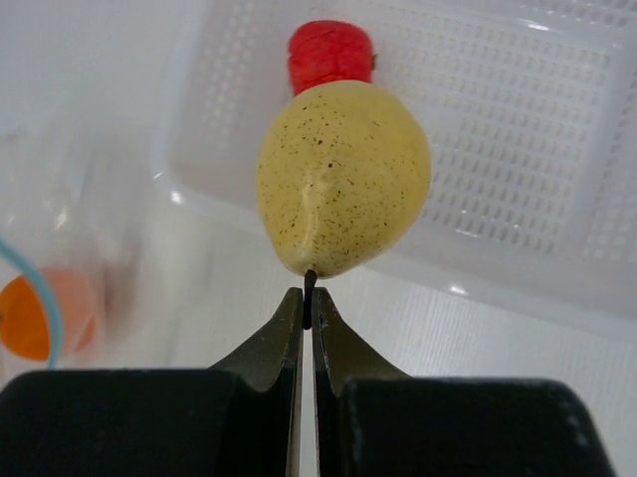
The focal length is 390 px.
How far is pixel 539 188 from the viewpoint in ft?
1.039

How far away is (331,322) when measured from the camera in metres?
0.105

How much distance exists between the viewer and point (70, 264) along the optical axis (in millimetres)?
366

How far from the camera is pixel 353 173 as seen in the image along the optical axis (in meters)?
0.135

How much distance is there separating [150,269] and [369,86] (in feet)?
0.923

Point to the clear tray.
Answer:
(518, 129)

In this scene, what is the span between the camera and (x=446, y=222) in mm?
325

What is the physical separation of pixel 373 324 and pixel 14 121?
1.291 ft

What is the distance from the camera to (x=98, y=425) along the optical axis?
0.031m

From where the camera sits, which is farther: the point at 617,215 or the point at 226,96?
the point at 226,96

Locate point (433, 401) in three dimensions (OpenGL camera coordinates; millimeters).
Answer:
(10, -13, -32)

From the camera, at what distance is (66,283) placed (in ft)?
1.196

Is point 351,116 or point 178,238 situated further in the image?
point 178,238

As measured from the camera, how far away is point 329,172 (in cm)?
13.5

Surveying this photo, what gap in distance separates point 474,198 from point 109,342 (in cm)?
35.0

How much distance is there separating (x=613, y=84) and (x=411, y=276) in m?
0.223

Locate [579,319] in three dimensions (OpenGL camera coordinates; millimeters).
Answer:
(213, -63, -314)

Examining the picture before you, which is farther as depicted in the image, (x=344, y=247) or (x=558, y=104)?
(x=558, y=104)
